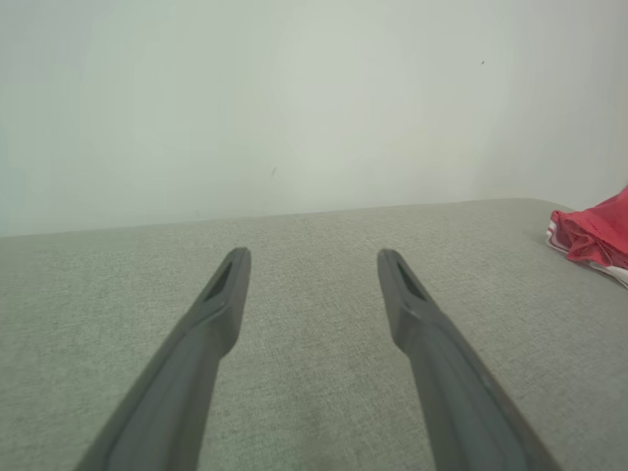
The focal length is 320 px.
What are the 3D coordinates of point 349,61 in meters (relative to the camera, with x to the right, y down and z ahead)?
(0.054, -0.263, 0.485)

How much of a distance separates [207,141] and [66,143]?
6.70 inches

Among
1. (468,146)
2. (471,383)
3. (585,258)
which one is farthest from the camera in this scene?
(468,146)

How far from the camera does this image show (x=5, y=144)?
0.34 meters

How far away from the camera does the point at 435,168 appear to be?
0.66 m

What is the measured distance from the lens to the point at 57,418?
12.1 centimetres

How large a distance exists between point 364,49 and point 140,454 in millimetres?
552

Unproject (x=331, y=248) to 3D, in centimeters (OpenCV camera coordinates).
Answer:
(1.6, 1.2, 28.8)

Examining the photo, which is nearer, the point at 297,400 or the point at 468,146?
the point at 297,400

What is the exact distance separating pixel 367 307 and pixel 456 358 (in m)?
0.15

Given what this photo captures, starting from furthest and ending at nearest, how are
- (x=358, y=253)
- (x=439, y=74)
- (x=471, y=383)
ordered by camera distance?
(x=439, y=74), (x=358, y=253), (x=471, y=383)

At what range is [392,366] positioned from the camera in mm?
175

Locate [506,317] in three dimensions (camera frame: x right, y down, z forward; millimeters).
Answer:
(139, 59, 228)

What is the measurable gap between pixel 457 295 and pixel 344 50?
1.309ft

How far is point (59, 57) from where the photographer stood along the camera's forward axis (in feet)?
1.10

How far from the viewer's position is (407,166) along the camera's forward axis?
0.62 m

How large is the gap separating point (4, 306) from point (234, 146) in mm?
348

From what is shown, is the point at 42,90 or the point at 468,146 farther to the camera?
the point at 468,146

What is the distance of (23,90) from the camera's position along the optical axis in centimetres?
33.2

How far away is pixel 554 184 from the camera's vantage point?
856mm

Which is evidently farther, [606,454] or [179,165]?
[179,165]

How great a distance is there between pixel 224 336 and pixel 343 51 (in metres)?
0.50

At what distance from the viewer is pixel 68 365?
0.472 feet
